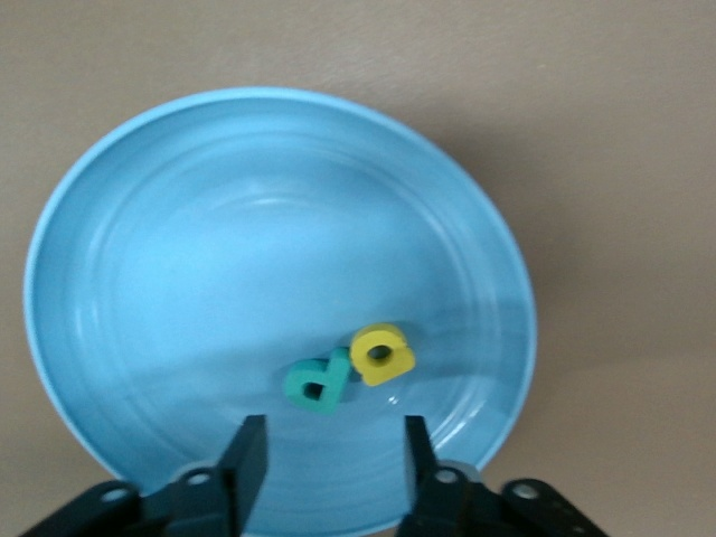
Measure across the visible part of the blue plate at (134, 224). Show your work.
Real span ≈ 19.4 cm
Edges: (42, 211), (521, 410)
Span in the image = sqrt((521 - 42)^2 + (410 - 211)^2) = 519 px
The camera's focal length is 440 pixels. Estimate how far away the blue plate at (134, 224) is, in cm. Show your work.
Distance = focal length * real span / span in the image = 440 * 19.4 / 519 = 16.4 cm
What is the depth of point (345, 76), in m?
0.16
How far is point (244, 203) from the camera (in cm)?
17.0
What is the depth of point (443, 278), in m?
0.18
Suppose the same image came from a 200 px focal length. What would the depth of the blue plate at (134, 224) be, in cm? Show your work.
Distance = focal length * real span / span in the image = 200 * 19.4 / 519 = 7.5 cm
